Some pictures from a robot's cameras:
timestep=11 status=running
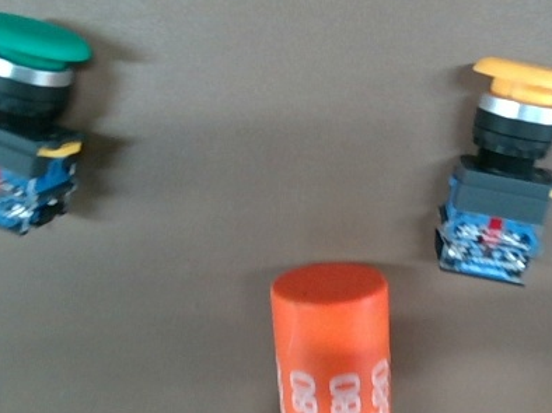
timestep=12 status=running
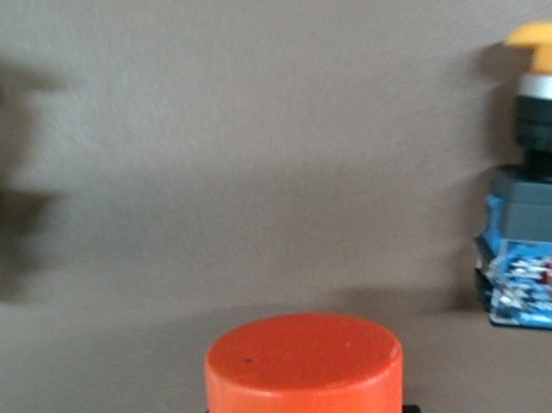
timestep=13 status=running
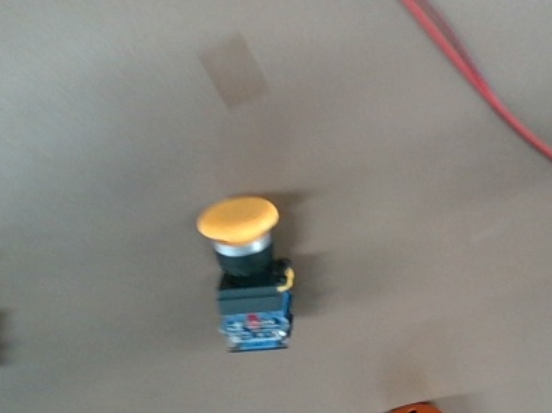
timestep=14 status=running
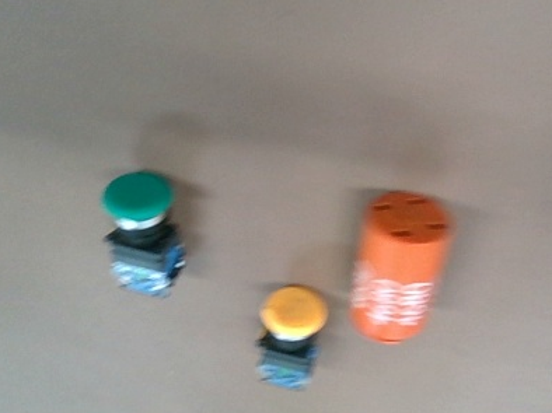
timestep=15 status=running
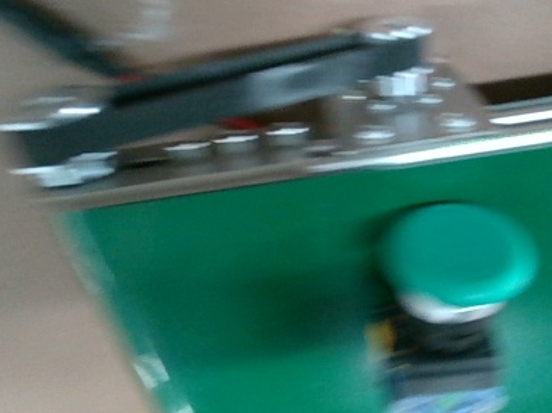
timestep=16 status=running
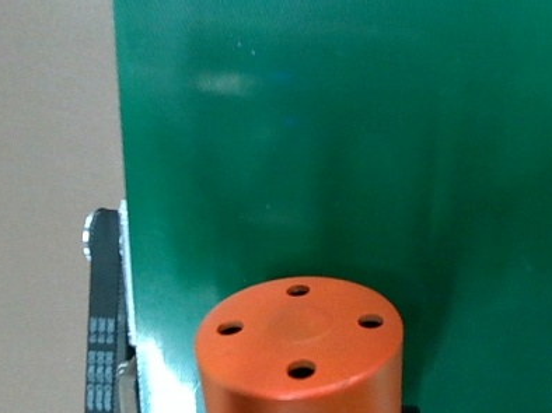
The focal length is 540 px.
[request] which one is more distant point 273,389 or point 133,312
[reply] Point 133,312
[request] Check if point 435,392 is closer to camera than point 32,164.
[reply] Yes
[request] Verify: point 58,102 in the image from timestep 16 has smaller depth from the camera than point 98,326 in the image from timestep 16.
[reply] No
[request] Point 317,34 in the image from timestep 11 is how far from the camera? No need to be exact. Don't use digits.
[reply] Twenty-one centimetres
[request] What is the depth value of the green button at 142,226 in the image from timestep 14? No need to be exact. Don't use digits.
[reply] Thirty-two centimetres
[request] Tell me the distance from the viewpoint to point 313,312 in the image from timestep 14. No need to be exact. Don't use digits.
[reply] Thirty-five centimetres
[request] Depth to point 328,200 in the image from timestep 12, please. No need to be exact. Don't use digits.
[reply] Seventeen centimetres
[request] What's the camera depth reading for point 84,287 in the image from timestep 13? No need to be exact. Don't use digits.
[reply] Thirty-two centimetres
